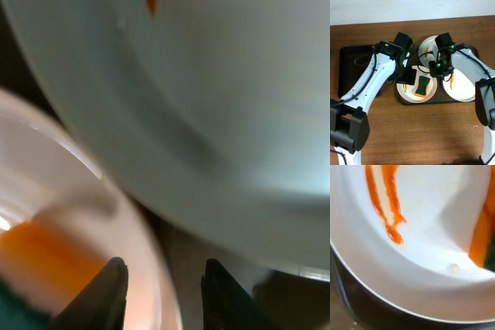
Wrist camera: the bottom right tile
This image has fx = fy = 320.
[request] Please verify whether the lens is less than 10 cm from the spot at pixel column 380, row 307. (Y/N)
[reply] N
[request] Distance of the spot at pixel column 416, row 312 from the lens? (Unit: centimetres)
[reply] about 20.6 cm
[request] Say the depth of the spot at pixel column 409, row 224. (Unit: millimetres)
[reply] about 199 mm
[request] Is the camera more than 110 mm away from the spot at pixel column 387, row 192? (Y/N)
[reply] Y
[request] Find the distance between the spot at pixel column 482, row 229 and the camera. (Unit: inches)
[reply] about 7.9 in
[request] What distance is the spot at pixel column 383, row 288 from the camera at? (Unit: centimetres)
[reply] about 20.3 cm
